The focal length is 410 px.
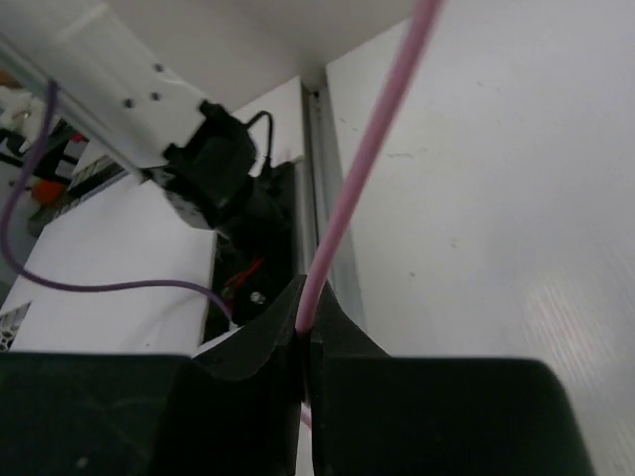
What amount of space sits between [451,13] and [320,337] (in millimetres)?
545

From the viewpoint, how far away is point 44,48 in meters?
0.25

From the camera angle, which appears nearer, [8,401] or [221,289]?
[8,401]

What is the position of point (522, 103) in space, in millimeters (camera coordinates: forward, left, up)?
(362, -184, 121)

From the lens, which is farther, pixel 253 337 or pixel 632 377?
pixel 632 377

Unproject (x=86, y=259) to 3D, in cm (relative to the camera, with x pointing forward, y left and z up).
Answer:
(64.3, 35.8, -3.3)

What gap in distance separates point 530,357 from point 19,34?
14.29 inches

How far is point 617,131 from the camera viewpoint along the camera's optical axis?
0.30m

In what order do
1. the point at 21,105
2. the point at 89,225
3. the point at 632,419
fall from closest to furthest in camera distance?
the point at 632,419, the point at 89,225, the point at 21,105

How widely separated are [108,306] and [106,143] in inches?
11.37

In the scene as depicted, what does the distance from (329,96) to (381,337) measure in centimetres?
38.1

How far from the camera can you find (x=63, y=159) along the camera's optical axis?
1549mm

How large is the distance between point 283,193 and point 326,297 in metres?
0.35

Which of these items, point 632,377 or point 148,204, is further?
point 148,204

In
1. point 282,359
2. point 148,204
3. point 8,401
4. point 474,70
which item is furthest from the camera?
point 148,204

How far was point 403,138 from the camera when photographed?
1.376ft

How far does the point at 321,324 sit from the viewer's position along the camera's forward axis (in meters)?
0.10

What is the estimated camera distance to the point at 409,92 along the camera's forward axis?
18.02 inches

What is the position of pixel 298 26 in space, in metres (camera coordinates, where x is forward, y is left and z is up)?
(0.563, 0.026, 0.292)

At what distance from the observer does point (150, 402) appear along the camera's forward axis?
0.03m

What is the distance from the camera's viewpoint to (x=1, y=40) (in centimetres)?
25.2

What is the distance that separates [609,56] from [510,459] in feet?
1.40

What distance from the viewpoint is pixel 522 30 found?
1.376ft
